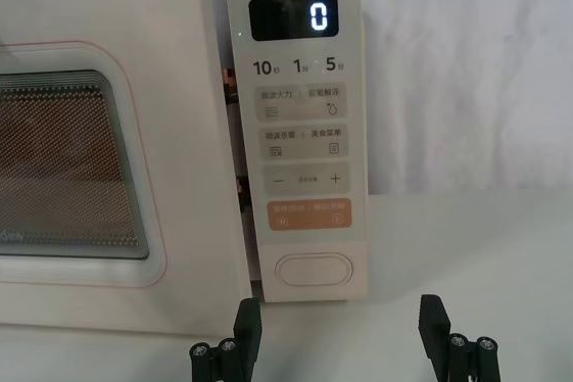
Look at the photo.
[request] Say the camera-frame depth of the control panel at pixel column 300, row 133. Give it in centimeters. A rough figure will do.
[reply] approx. 26 centimeters
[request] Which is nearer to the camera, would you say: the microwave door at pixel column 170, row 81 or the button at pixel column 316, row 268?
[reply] the microwave door
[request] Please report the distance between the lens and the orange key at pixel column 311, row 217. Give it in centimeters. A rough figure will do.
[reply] approx. 28 centimeters
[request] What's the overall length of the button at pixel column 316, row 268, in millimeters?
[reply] approx. 57 millimeters
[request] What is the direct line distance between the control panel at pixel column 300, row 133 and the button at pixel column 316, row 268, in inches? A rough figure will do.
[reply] approx. 4 inches
